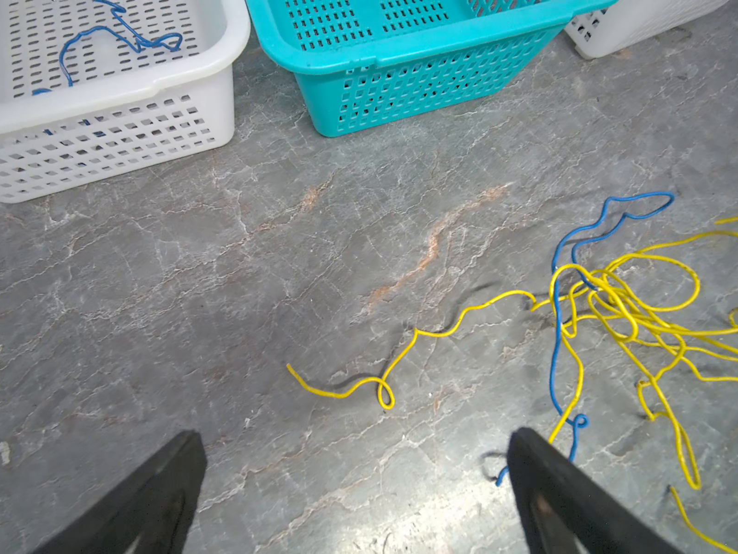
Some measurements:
To get the tool pointing straight at the white plastic basket at pixel 23,162, which way do I go and by how much (m)?
Left 0.218m, up 0.056m
Give the vertical distance between the gripper's pointing direction and the teal basket at pixel 383,60 in the hand-mounted camera view. In m, please.
Up 0.110m
Relative to my fingertips, how far to the side is the teal basket at pixel 383,60 (m)?
Right 0.022m
If we only count the gripper's forward direction, how far is the white plastic basket at pixel 23,162 from the fingertips (m)?
Around 0.160m
